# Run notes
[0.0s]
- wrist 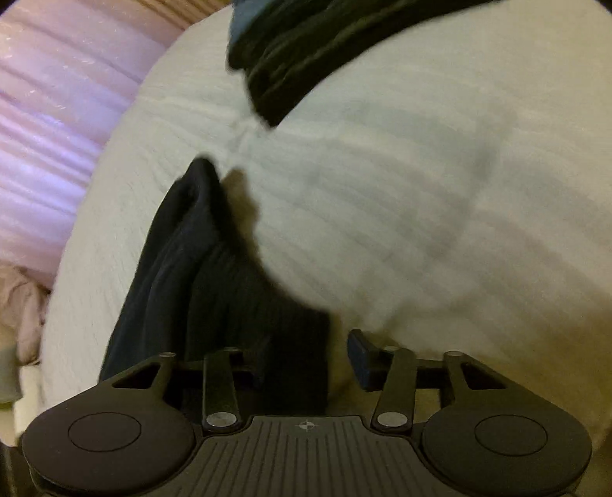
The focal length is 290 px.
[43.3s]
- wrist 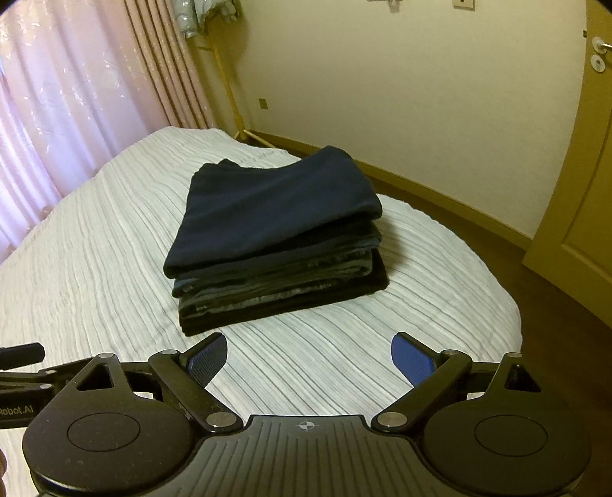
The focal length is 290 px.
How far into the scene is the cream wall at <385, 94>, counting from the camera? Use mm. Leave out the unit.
1123
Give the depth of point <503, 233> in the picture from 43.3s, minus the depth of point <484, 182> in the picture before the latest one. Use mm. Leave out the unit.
965
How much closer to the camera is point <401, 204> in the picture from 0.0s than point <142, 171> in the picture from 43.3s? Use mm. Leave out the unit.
687
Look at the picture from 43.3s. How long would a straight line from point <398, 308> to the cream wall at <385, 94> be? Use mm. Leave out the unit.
1080
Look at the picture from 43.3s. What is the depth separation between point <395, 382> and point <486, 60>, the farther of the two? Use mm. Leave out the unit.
404
